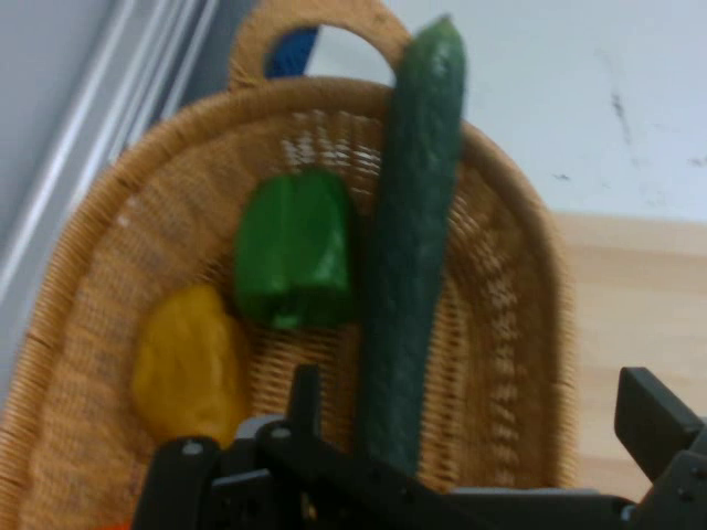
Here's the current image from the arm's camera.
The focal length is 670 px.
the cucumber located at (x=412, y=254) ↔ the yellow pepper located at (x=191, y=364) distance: 12.3 cm
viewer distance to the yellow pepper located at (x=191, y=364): 33.4 cm
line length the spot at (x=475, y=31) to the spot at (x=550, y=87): 7.1 cm
